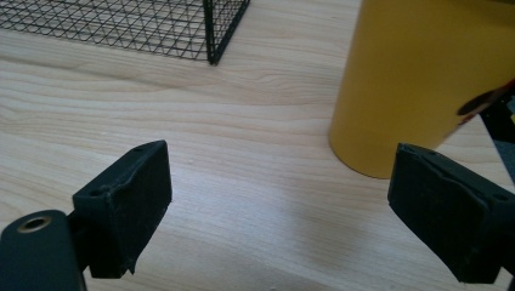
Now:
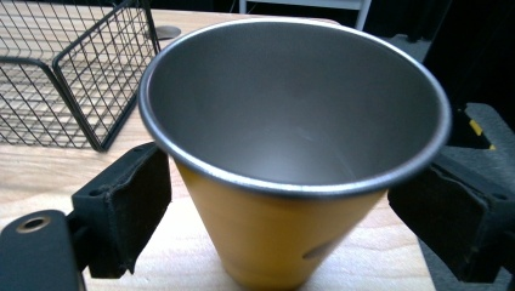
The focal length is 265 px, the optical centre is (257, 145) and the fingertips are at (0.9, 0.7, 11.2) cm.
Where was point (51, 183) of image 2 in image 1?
[176, 82]
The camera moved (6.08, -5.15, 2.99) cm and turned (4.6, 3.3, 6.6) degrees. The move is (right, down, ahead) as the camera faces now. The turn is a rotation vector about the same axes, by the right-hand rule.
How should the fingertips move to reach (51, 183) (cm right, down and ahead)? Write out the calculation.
Same point in image 1: (176, 82)
Lens distortion: small
Corrected for the turn = (176, 82) rotated by (-4.6, -3.3, -6.6) degrees = (155, 114)
Parallax in x = 155 − 51 = 104 px
Pixels from centre = 155 − 257 = -102 px
Depth = (focal length × move right − pixels from centre × move ahead) / parallax = (265 × 6.08 − (-102) × 2.99) / 104 = (1611.2 − (-304.98)) / 104 = 1916.18 / 104 = 18.4 cm
Right of the camera = (x − centre x) × depth / focal length = (51 − 257) × 18.4 / 265 = -14.3 cm
Down from the camera = (y − centre y) × depth / focal length = (183 − 145) × 18.4 / 265 = 2.6 cm
Offset = (right, down, depth) − fingertips = (-14.3, 2.6, 18.4) − (0.9, 0.7, 11.2) = (-15.2, 1.9, 7.2) cm
Would the fingertips close on that exact spot? no
